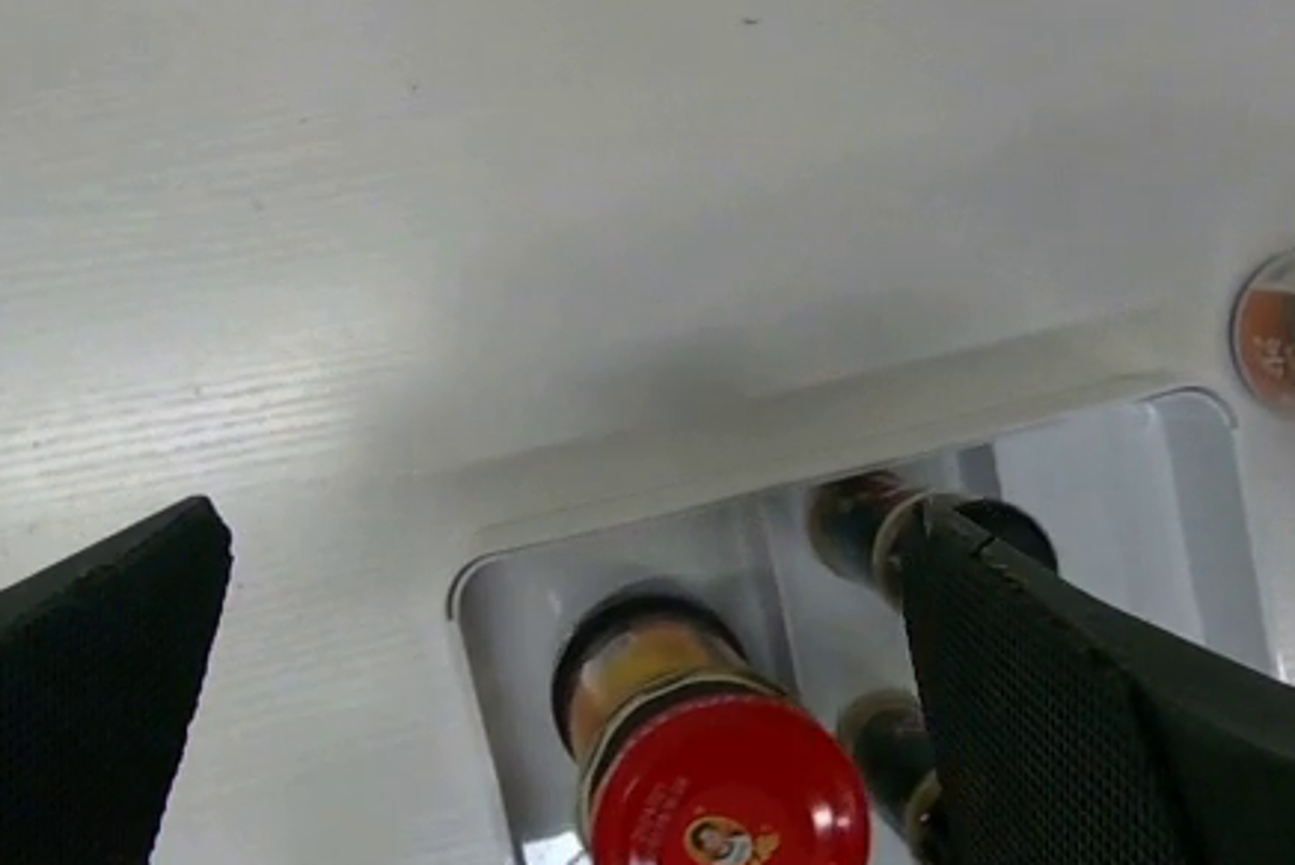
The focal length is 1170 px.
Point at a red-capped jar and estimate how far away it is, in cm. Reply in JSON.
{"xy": [726, 812], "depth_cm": 26.4}
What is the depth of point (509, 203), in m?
0.394
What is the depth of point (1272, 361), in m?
0.405
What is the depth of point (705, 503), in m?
0.379
